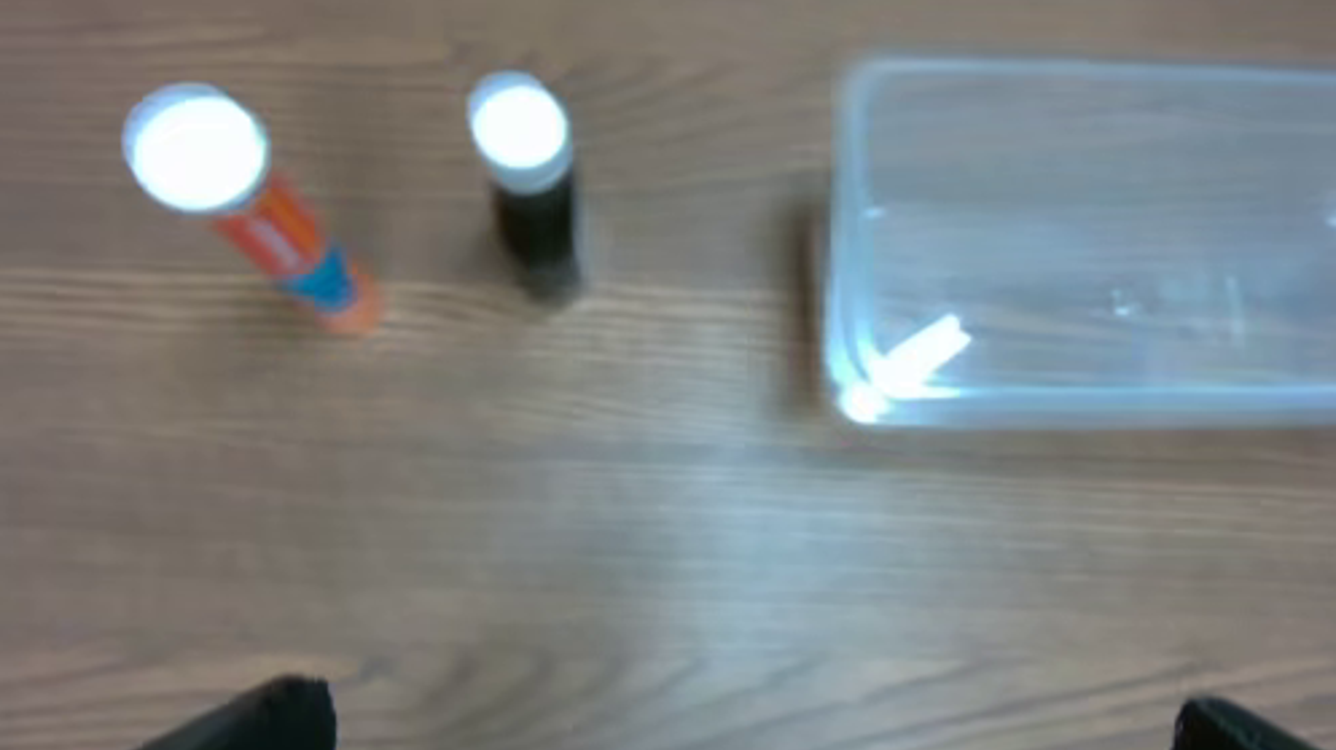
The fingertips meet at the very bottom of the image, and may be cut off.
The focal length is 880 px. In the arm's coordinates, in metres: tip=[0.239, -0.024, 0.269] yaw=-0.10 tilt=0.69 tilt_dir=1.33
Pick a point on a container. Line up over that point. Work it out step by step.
Container: pixel (1154, 243)
Where the gripper would land: (665, 646)
Error right in the image ≈ 0.236 m
Error up in the image ≈ 0.196 m
Image right, in the arm's axes = (cos(yaw), sin(yaw)) = (cos(-0.10), sin(-0.10)) = (0.995, -0.100)
Image up, in the arm's axes = (-sin(yaw), cos(yaw)) = (0.100, 0.995)
Move = error right * image right + error up * image up = 0.236 * (0.995, -0.100) + 0.196 * (0.100, 0.995) = (0.254, 0.171) m
Target = tip + move = (0.239, -0.024) + (0.254, 0.171) = (0.493, 0.147) m
Distance to move = sqrt(0.254^2 + 0.171^2) = 0.306 m
Lined up before the move (within 0.02 m)? 0.306 >= 0.02, so no
